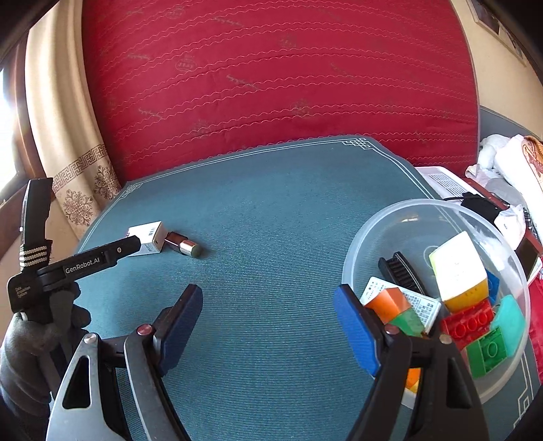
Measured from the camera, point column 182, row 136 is 56.9 centimeters away.
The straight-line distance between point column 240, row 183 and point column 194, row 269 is 20.5 centimeters.
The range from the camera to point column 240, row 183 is 38.8 centimeters.
